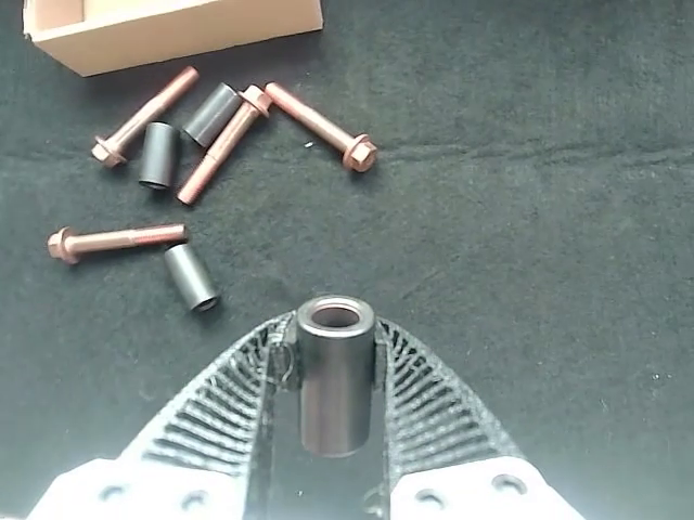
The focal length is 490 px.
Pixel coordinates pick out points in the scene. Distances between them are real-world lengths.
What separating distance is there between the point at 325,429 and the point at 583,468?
16.5 cm

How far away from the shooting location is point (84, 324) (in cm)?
28.7

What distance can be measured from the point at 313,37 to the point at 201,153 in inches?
3.76

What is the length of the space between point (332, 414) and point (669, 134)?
233mm

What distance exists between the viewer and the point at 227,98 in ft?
0.914

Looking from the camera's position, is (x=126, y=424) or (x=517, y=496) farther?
(x=126, y=424)

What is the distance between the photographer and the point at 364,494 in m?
0.245

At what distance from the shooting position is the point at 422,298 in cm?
25.7

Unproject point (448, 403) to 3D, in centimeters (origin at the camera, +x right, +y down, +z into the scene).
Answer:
(2.1, 3.0, 9.8)

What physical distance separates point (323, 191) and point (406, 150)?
51mm

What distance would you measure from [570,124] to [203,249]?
0.694 feet

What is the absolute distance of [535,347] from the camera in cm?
24.4

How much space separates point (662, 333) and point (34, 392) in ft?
1.100

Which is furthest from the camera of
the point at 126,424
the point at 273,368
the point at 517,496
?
the point at 126,424

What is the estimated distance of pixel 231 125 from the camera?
280mm

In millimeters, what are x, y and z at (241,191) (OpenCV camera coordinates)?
(-59, -35, 285)

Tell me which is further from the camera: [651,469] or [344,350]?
[651,469]

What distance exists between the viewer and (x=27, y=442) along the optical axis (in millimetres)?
278

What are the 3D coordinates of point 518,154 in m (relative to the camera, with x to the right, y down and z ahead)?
(0.093, -0.052, 0.261)

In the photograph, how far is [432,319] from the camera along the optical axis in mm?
255

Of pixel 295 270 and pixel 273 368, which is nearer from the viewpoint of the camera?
pixel 273 368

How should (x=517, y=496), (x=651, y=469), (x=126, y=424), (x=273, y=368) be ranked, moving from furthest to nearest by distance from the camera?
(x=126, y=424) → (x=651, y=469) → (x=273, y=368) → (x=517, y=496)

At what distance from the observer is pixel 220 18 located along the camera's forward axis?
266mm
